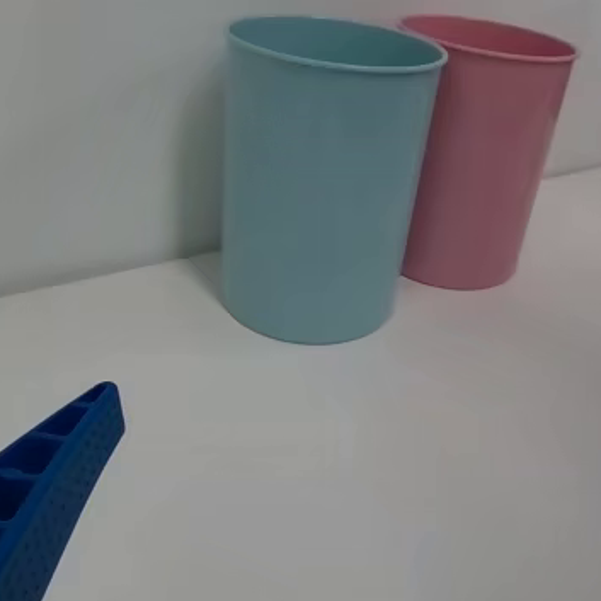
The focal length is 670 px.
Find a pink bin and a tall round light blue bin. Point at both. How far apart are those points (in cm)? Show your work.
Pink bin: pixel (497, 108), depth: about 54.1 cm
Tall round light blue bin: pixel (320, 167), depth: about 44.6 cm
Offset across the image: about 14.5 cm
Depth offset = 54.1 - 44.6 = 9.5 cm
Straight-line distance = sqrt(offset across the image^2 + depth offset^2) = sqrt(14.5^2 + 9.5^2) = 17.3 cm
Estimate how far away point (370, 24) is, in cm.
58.3
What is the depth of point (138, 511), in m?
0.351
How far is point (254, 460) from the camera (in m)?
0.393
